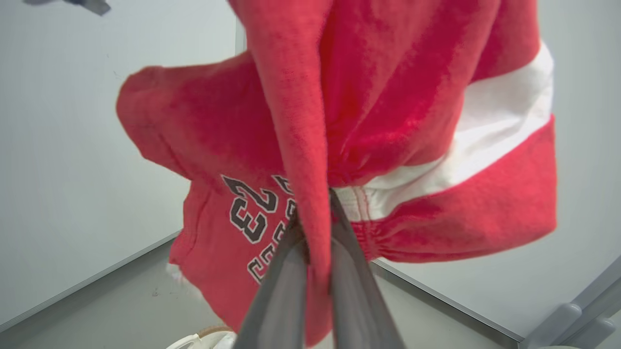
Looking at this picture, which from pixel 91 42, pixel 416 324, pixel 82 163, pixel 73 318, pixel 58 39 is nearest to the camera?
pixel 58 39

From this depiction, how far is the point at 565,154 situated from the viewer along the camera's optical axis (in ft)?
1.411

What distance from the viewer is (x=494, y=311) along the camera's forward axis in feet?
1.924

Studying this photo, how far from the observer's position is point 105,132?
428 mm

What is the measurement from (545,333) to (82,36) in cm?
110.8

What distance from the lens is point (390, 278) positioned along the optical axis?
77.1cm

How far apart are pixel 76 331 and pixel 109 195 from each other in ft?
1.037

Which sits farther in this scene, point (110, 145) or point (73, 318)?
point (73, 318)

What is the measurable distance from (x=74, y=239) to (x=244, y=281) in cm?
54.0

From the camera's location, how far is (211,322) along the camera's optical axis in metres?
0.557

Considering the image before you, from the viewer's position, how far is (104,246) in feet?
1.664

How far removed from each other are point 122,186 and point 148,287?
0.292 metres

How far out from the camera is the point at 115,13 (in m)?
0.371

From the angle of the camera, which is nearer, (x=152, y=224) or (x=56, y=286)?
(x=56, y=286)

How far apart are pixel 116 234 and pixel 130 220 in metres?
0.039

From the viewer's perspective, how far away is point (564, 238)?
0.468 meters

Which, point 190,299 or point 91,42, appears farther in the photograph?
point 190,299

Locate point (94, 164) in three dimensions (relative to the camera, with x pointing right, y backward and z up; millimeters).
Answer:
(-406, -433, 17)

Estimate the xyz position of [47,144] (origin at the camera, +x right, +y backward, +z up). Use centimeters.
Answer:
(-42.7, -36.3, 4.7)

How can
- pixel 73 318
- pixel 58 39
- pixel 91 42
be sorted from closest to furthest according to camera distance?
1. pixel 58 39
2. pixel 91 42
3. pixel 73 318

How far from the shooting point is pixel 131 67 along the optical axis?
423 mm

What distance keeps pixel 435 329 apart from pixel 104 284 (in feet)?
2.914

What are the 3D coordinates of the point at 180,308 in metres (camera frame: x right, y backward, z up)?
(-0.320, -0.573, -0.333)
